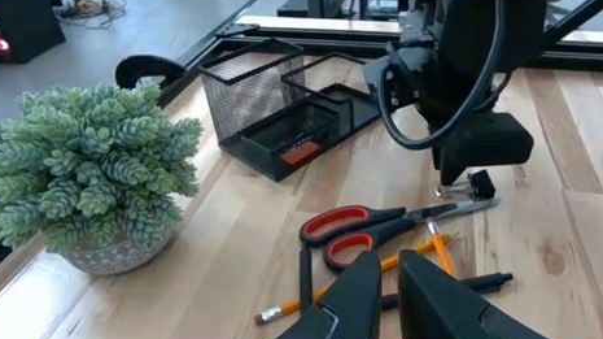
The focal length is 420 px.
How far am I from the red-handled scissors seen at (355, 222), measured at the fingertips? I need it in cm. A rough figure will do. Answer in JSON. Answer: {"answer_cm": 27}
